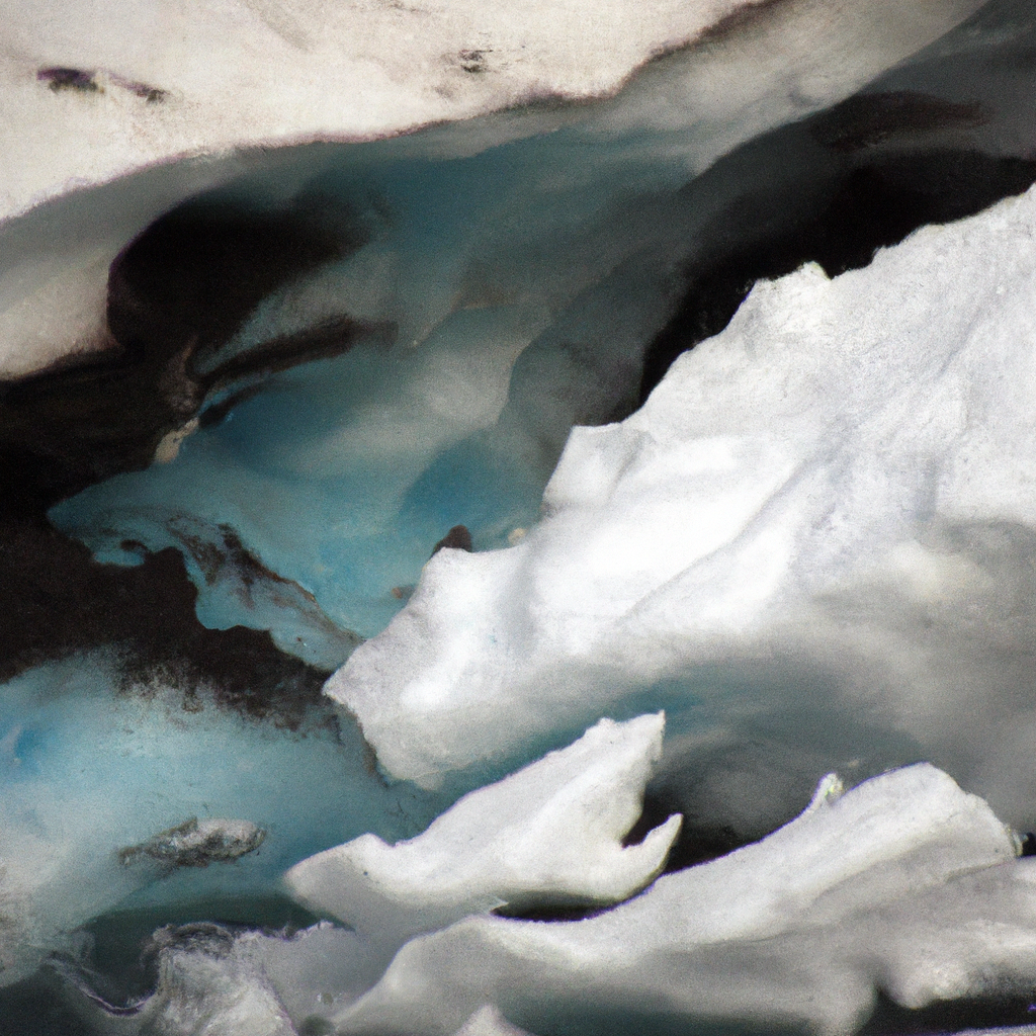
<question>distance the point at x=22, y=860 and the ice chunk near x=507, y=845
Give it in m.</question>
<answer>Roughly 1.630 metres in a straight line.</answer>
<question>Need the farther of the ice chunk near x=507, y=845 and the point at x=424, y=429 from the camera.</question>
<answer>The point at x=424, y=429 is more distant.</answer>
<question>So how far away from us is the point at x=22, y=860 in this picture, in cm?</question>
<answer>That's 471.0 centimetres.</answer>
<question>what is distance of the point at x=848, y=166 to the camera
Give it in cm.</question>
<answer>Its depth is about 508.9 centimetres.</answer>
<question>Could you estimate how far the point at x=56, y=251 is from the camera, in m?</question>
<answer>Roughly 4.596 metres from the viewpoint.</answer>
